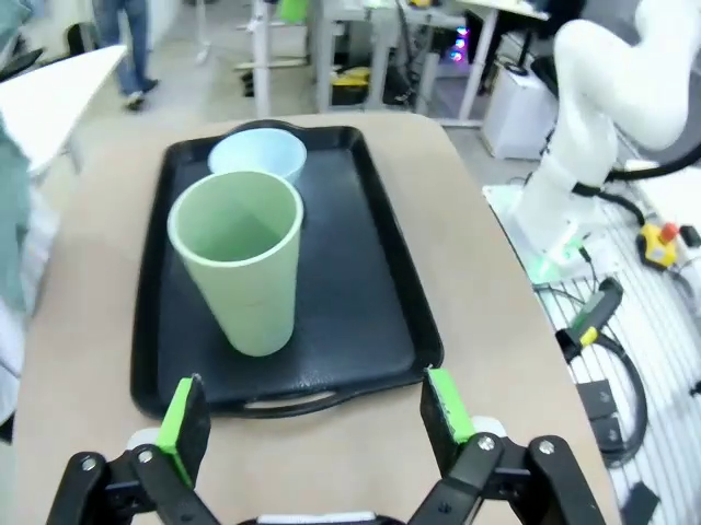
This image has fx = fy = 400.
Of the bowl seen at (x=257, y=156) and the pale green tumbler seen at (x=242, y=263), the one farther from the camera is the bowl.
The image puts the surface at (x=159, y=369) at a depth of 351 mm.
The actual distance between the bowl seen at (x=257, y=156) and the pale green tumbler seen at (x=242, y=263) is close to 310 mm.
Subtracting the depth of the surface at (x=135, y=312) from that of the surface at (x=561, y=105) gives 158 mm.
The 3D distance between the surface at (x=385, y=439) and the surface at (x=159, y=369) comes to 222 mm.
